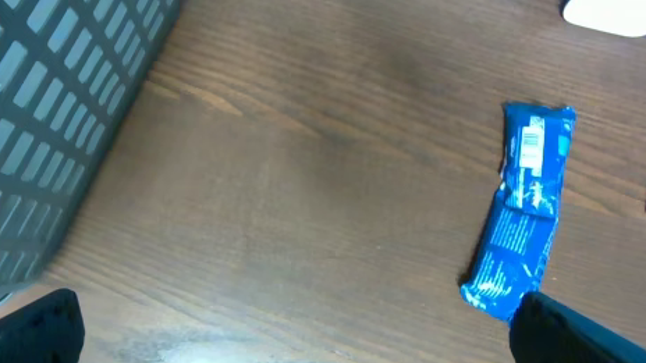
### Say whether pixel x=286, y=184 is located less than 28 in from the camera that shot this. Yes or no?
yes

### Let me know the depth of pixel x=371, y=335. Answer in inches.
Looks like 15.1 in.

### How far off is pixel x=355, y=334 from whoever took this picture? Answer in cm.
Close to 38.3 cm.

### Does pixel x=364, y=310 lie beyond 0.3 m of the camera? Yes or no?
yes

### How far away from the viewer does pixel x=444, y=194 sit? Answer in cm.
I'd estimate 41.3 cm.

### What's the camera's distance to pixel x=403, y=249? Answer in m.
Maybe 0.400 m.

